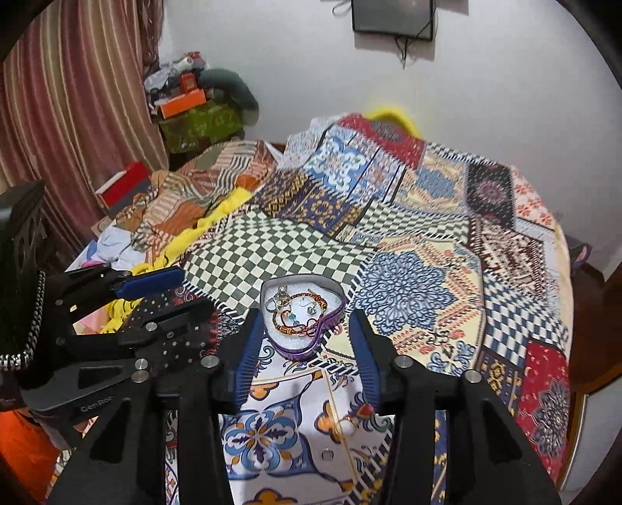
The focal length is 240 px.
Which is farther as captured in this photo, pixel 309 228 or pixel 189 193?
pixel 189 193

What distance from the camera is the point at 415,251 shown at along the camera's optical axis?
327 mm

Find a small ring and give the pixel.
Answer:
[327,452]

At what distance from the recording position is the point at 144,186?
866 millimetres

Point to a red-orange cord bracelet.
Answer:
[289, 330]

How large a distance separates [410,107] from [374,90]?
216 millimetres

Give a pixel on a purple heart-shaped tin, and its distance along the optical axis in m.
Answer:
[334, 303], 0.262 m

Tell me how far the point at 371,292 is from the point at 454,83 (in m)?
1.230

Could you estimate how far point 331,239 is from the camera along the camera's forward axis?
0.391m

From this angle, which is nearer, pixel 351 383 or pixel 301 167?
pixel 351 383

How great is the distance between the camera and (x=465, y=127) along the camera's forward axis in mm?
916

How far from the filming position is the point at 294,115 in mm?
1373

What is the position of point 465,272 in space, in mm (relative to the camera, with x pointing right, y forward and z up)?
(218, 270, -21)

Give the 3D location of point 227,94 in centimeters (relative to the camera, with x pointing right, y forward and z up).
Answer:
(-48.8, 124.1, 104.8)

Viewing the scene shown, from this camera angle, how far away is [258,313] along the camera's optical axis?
0.112 metres

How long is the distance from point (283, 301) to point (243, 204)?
0.317 m

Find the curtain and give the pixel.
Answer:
[78, 116]

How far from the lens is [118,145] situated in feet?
3.879

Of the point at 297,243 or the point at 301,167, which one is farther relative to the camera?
the point at 301,167

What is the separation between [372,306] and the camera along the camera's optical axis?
11.01 inches

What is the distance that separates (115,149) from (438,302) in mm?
1912
